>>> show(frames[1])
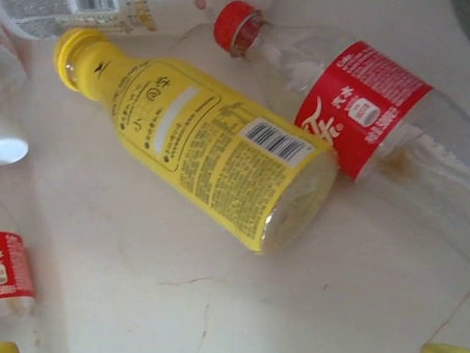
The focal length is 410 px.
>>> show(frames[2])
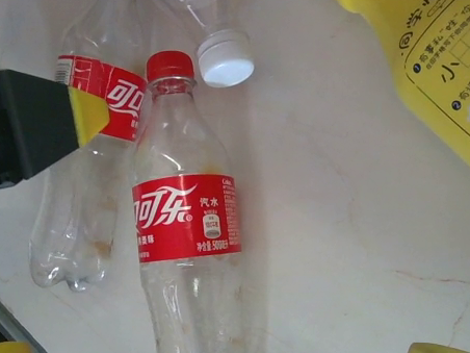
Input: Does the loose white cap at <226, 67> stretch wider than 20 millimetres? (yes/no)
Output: yes
